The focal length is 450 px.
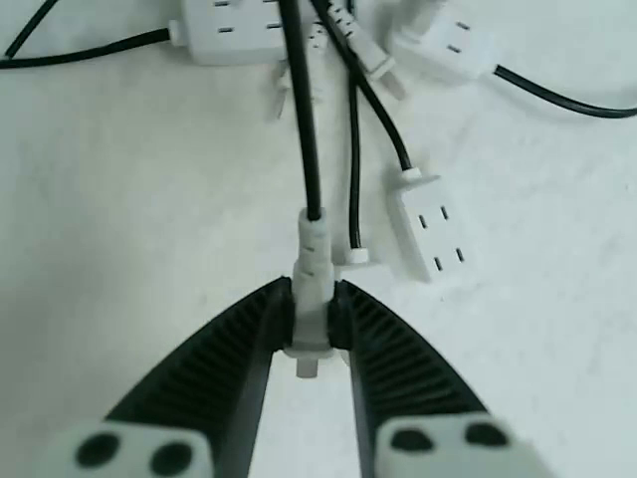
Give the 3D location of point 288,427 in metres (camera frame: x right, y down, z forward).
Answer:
(-0.012, 0.096, 0.224)

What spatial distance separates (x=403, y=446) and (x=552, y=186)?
0.214 metres

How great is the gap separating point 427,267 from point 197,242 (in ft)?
0.365

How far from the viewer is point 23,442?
0.680 feet

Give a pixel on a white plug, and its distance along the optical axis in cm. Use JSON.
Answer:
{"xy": [312, 261], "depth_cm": 11.7}

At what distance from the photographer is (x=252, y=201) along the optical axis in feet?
0.734

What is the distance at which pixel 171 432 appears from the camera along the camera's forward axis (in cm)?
7.5

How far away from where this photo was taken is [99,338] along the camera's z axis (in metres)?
0.213

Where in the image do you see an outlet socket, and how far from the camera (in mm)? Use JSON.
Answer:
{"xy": [431, 231], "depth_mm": 216}

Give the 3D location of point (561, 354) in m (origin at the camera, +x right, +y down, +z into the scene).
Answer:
(0.134, 0.065, 0.244)

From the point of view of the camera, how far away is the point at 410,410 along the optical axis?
0.083 metres

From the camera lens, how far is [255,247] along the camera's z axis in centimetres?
22.4

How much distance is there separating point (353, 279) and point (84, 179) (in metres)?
0.135

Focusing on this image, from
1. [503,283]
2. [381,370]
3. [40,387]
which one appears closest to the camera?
[381,370]

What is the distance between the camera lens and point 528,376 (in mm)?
241

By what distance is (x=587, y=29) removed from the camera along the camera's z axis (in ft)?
0.814

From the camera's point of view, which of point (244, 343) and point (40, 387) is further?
point (40, 387)

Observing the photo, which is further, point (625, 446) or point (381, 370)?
point (625, 446)

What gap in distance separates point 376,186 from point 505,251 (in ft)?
0.253
